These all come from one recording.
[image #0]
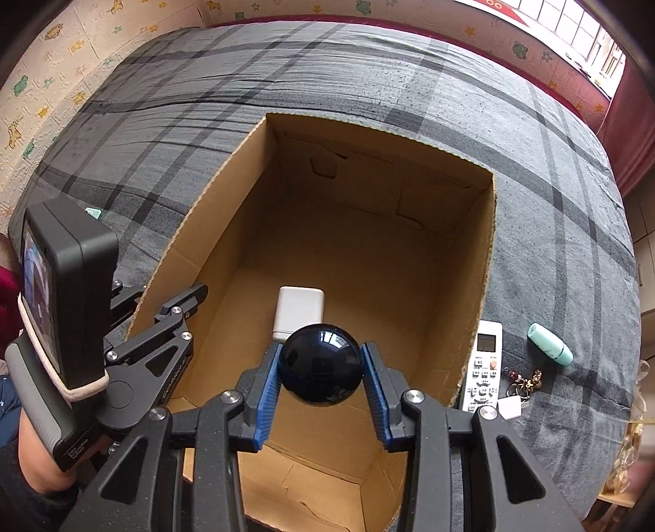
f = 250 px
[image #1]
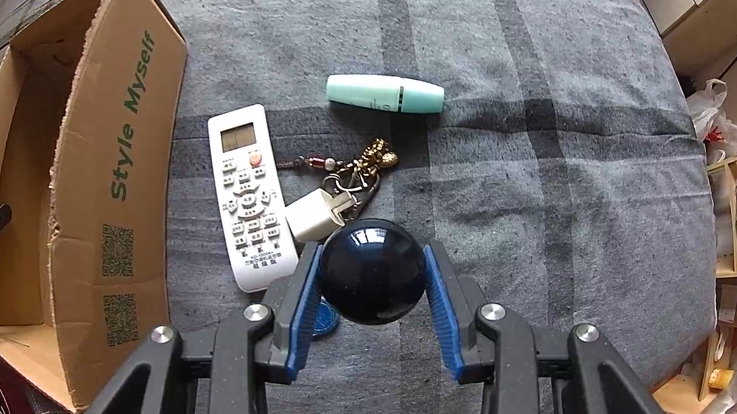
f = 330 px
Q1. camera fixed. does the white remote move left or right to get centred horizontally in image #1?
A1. right

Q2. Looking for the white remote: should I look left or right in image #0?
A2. right

